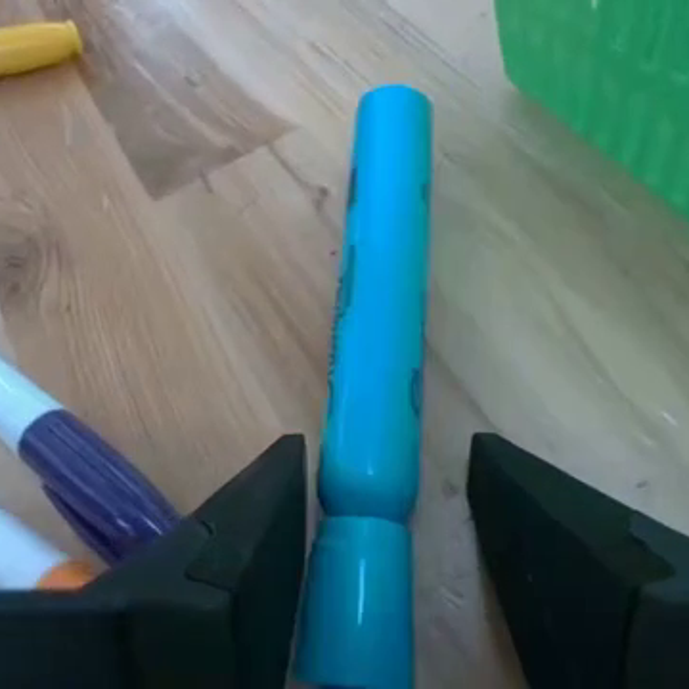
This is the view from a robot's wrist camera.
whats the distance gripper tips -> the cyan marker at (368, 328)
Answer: 22 mm
